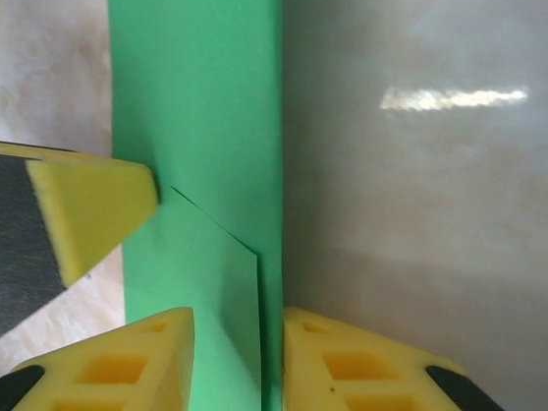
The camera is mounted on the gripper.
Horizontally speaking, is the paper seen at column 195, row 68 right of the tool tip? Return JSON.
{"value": false}
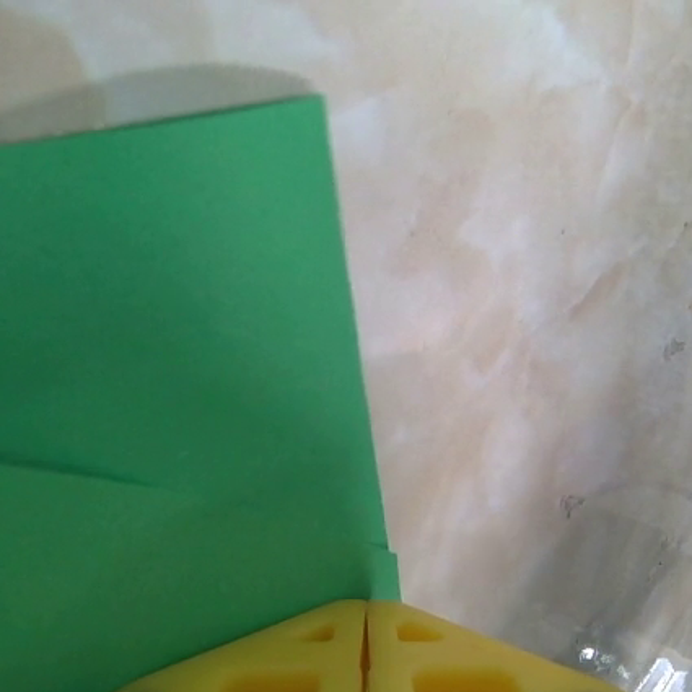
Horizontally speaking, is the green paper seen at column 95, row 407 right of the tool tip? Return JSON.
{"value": false}
